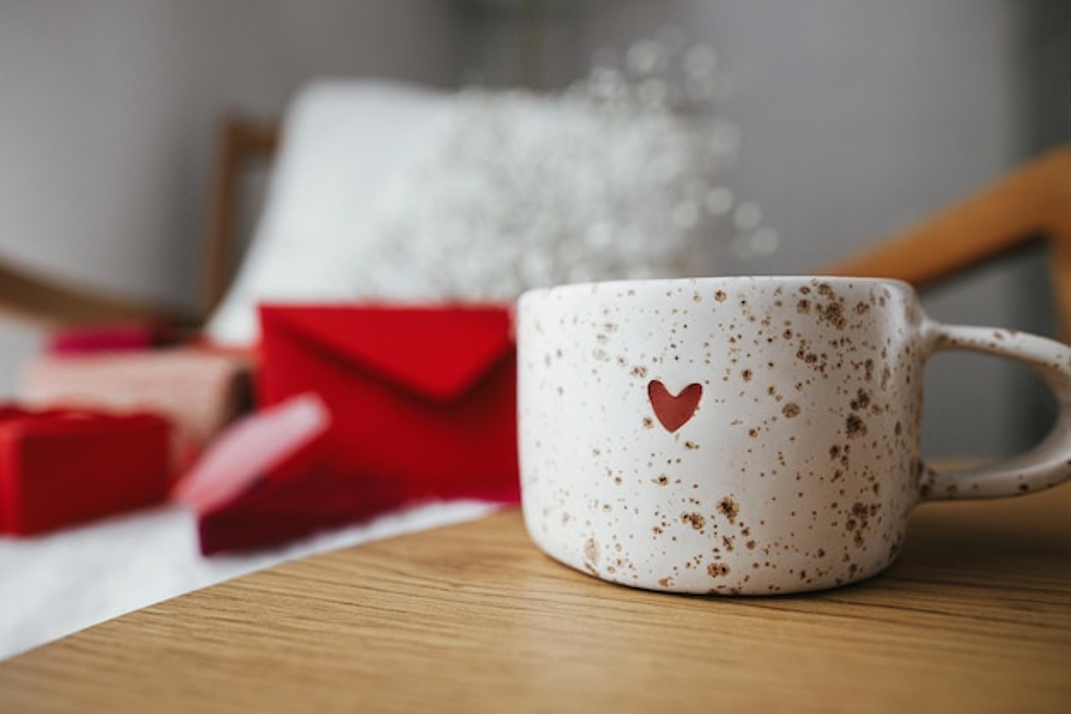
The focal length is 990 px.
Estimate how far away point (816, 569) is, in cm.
26.8
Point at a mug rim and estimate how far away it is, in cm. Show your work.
Location: (712, 281)
Edges: (520, 295), (911, 285)
Span in pixels = sqrt((911 - 520)^2 + (295 - 285)^2) = 391 px
True span ≈ 10.4 cm
Depth = focal length * true span / span in pixels = 990 * 10.4 / 391 = 26.3 cm
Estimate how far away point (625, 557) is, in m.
0.272
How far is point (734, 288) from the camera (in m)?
0.262
